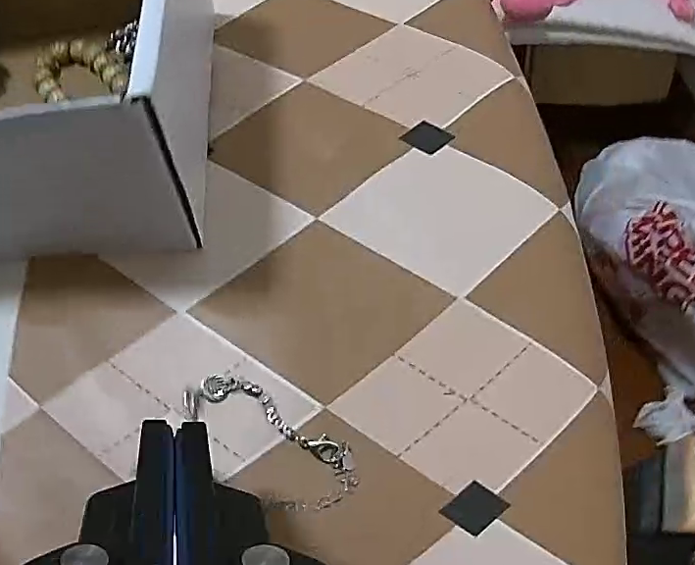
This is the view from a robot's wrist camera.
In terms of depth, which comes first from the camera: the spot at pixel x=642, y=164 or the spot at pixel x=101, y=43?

The spot at pixel x=101, y=43.

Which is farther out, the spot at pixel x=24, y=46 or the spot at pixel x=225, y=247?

That's the spot at pixel x=24, y=46.

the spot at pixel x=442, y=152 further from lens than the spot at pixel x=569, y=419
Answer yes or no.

Yes.

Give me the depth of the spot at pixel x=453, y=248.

Close to 186 mm.

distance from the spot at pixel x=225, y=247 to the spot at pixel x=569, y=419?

116 mm

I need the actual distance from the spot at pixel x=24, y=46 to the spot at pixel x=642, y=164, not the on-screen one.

Straight line: 627 mm.

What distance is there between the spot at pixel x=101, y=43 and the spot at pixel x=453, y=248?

It comes to 161 mm.

